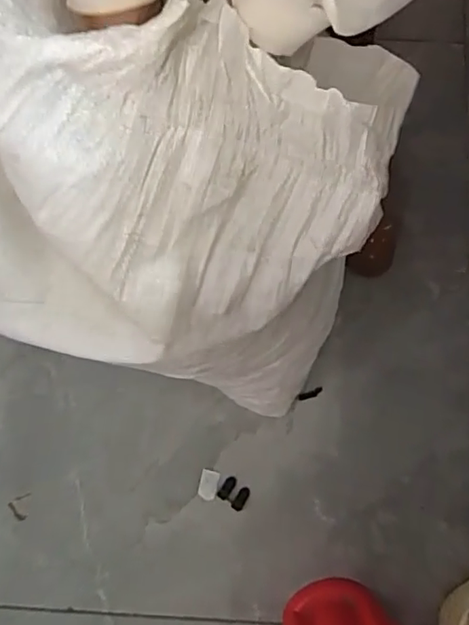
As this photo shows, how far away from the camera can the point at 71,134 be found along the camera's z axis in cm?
33.9

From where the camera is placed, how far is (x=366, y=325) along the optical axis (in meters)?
0.721

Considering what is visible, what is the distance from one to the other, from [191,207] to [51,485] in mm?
492

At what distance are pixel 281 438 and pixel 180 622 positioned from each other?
0.248 meters

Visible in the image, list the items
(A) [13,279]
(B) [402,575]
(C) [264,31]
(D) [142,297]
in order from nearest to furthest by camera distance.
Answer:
(C) [264,31], (D) [142,297], (A) [13,279], (B) [402,575]

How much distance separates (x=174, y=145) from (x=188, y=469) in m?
0.478

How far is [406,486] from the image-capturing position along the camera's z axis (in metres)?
0.712

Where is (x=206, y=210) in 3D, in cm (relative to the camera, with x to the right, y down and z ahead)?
(-2.1, -7.6, 39.2)

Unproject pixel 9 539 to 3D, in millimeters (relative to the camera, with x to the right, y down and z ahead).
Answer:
(-284, 283, 718)

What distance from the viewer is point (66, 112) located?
334mm

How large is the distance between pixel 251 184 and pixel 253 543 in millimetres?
500

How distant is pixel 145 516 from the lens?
72.5cm

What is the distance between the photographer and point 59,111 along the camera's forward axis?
331mm

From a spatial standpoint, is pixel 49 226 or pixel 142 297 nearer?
pixel 49 226

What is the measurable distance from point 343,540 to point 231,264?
0.457 metres

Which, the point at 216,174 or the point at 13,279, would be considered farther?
the point at 13,279

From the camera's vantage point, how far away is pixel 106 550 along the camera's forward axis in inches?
28.36

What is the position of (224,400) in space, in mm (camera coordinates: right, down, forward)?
(-12, 113, 724)

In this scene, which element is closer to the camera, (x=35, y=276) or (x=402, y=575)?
(x=35, y=276)

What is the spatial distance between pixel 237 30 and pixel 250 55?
0.069 ft

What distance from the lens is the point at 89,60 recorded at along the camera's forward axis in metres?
0.310

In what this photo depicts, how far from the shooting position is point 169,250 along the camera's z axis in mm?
409

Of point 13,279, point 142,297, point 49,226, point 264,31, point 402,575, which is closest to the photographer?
point 264,31
